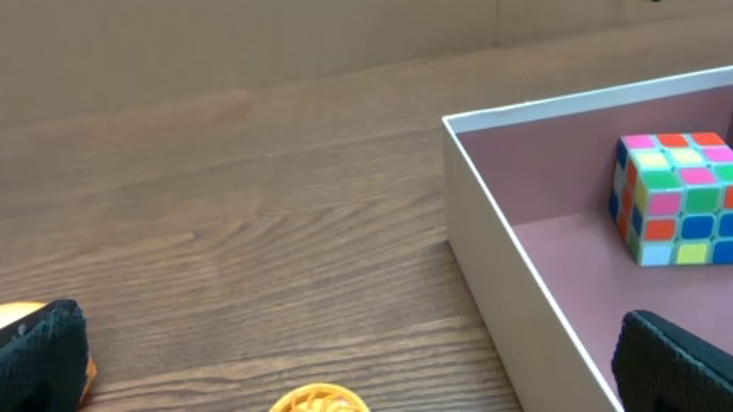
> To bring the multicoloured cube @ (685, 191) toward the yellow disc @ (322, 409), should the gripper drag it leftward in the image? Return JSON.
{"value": "yes"}
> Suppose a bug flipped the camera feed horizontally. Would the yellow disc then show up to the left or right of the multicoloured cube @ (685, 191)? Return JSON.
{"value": "right"}
